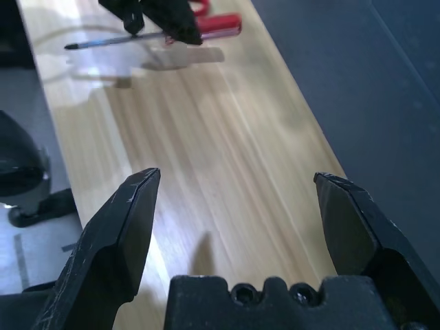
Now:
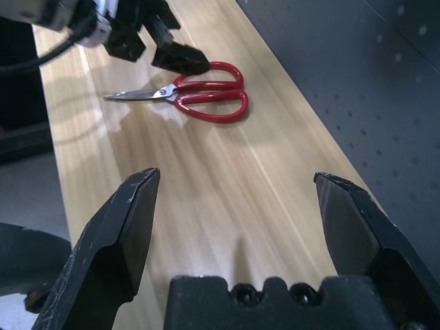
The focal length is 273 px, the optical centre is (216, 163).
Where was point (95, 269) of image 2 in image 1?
on the gripper
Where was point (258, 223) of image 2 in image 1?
[206, 98]
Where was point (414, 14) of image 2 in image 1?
out of view
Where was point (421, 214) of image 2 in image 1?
[328, 100]
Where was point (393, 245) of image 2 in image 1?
on the gripper
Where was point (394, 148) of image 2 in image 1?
[315, 46]
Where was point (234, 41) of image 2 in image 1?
out of view
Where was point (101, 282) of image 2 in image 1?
on the gripper
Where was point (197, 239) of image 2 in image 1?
[155, 102]
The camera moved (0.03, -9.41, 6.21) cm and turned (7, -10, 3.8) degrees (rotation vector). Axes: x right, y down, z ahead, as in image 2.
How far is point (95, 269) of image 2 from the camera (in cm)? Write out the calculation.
Match in image 1: it moves with the camera, so can't triangulate
Depth by eye ≈ 7.5 cm
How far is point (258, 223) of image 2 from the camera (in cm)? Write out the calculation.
Match in image 1: (206, 98)
Lens distortion: small
Without the rotation = (206, 98) rotated by (-7, 10, -3.8) degrees = (250, 131)
Parallax in y = 131 - 223 = -92 px
Pixels from centre = 131 - 163 = -32 px
Depth = (focal length * move down - pixels from centre * move ahead) / parallax = (273 * (-9.41) - (-32) * 6.21) / (-92) = (-2568.93 - (-198.72)) / (-92) = -2370.21 / (-92) = 25.8 cm
